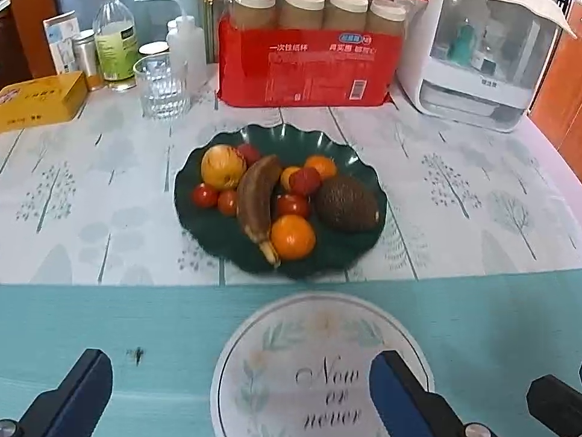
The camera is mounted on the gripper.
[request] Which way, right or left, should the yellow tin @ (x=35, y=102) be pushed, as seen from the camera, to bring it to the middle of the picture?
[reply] Right
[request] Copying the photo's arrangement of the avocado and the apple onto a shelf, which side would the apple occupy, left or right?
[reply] Left
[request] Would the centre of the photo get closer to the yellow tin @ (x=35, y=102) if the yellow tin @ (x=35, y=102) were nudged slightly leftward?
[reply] No
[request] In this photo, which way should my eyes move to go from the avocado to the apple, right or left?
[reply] Left
